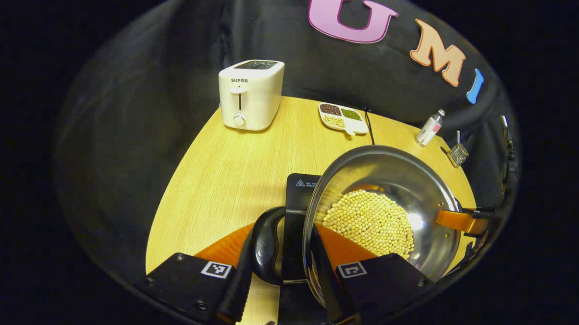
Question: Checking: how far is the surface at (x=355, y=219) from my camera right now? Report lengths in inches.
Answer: 7.1

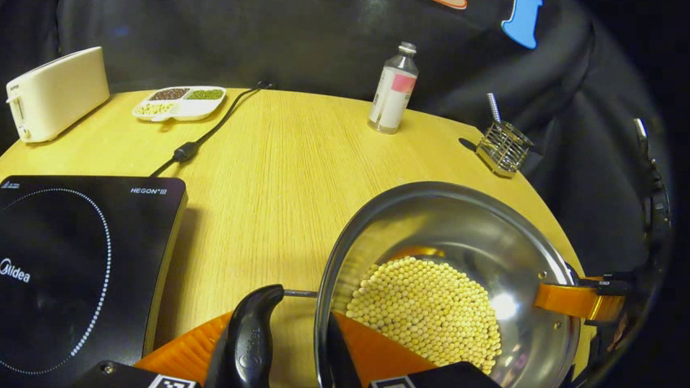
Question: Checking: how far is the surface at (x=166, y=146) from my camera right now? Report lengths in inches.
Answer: 10.9

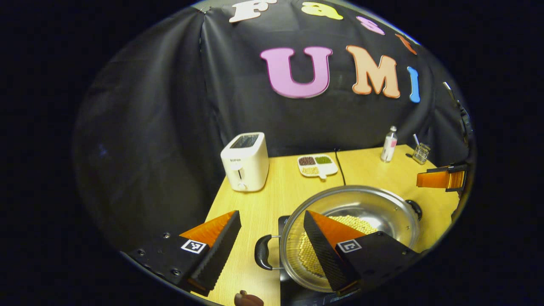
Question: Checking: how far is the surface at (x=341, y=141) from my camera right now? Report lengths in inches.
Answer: 24.4

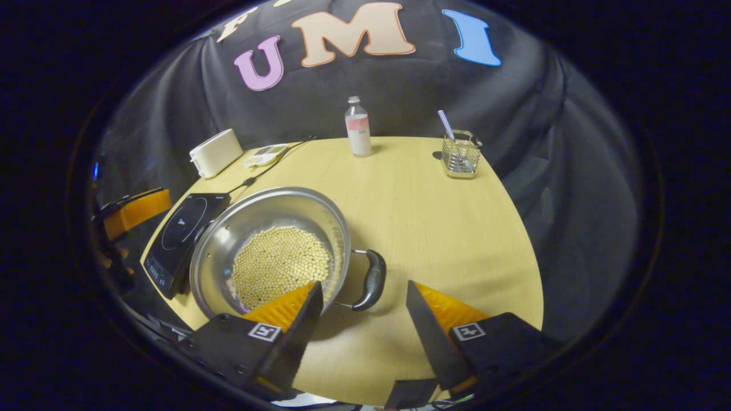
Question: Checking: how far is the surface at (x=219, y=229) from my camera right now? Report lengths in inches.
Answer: 9.7

